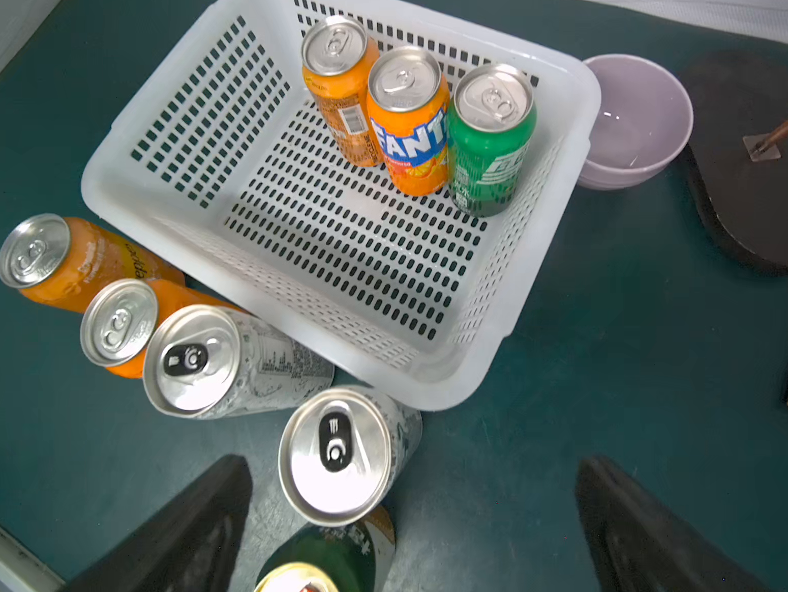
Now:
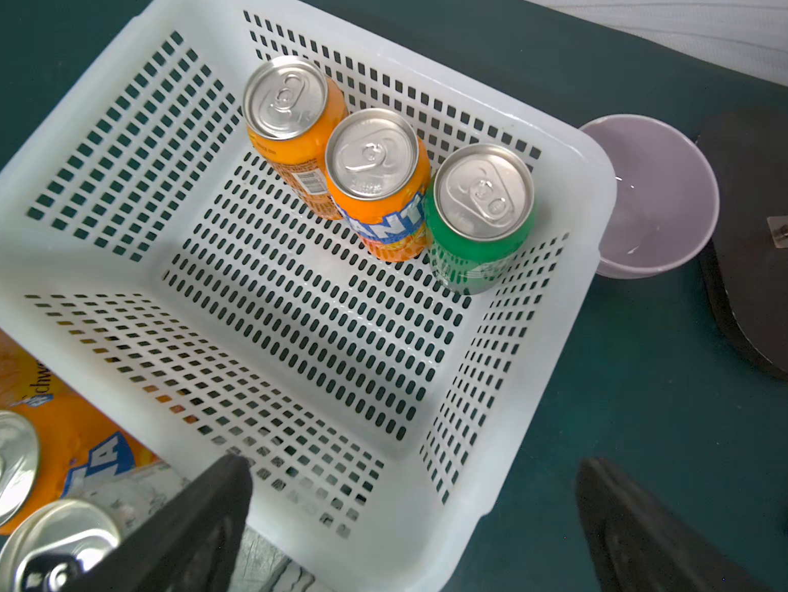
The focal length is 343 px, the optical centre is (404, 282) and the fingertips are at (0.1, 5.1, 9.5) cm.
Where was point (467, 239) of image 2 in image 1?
[482, 132]
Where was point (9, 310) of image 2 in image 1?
[125, 219]
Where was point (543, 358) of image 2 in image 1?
[546, 223]
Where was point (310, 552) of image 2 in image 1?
[369, 371]
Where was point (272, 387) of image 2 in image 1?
[321, 301]
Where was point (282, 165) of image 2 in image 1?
[331, 100]
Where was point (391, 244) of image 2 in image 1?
[419, 166]
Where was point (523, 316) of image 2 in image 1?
[529, 202]
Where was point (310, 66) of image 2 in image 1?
[354, 24]
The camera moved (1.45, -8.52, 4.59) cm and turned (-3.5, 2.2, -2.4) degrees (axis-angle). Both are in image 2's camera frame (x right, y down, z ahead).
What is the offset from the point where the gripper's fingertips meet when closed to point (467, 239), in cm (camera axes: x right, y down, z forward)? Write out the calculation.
Same point in image 1: (482, 132)
Lens distortion: small, but non-square pixels can throw off triangulation
Estimated depth ≈ 18.6 cm
Right of the camera = (x − centre x) × depth ÷ focal length = (467 − 404) × 18.6 ÷ 343 = 3.4 cm
Down from the camera = (y − centre y) × depth ÷ focal length = (239 − 282) × 18.6 ÷ 343 = -2.3 cm
From the fingertips = (right, down, depth) − fingertips = (3.4, -2.3, 18.6) − (0.1, 5.1, 9.5) = (3.3, -7.4, 9.1) cm
If I closed now, would that point be between the fingertips? no
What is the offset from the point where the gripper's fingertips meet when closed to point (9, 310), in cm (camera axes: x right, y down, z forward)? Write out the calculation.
Same point in image 1: (125, 219)
Lens distortion: small
Without the rotation = (125, 219) rotated by (3.5, -2.2, 2.4) degrees = (102, 182)
Disparity in y = 182 − 310 = -128 px
Pixels from centre = 182 − 282 = -100 px
Depth = (focal length × move down − pixels from centre × move ahead) ÷ disparity = (343 × (-8.52) − (-100) × 4.59) ÷ (-128) = (-2922.36 − (-459)) ÷ (-128) = -2463.36 ÷ (-128) = 19.2 cm
Right of the camera ≈ -22.3 cm
Down from the camera ≈ 1.5 cm
From the fingertips = (right, down, depth) − fingertips = (-22.3, 1.5, 19.2) − (0.1, 5.1, 9.5) = (-22.4, -3.6, 9.7) cm
If I closed now, would that point be between the fingertips? no
